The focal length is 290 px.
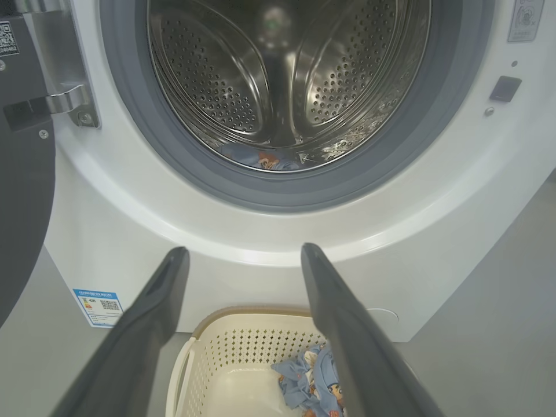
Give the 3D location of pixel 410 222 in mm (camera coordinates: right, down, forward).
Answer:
(155, 17, 351)

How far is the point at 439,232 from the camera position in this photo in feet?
1.16

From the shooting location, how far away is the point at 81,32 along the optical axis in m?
0.21

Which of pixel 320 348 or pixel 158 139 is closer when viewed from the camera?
pixel 158 139

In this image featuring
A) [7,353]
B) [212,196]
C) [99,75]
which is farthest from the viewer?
[7,353]

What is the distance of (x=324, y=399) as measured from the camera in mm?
373

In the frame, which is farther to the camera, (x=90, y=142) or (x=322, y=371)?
(x=322, y=371)

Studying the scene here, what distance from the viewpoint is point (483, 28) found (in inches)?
9.17

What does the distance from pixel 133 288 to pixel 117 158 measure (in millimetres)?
203

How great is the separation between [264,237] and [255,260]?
0.113 feet

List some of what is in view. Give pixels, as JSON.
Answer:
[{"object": "steel drum", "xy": [282, 75]}]

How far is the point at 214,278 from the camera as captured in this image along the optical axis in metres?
0.39

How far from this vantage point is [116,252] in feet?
1.13

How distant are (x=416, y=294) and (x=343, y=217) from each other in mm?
187

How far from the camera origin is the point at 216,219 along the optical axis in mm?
341

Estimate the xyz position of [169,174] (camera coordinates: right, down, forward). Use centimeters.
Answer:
(-11.7, -3.6, 29.8)

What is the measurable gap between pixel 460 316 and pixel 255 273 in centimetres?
49.4

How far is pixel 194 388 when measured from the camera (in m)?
0.36
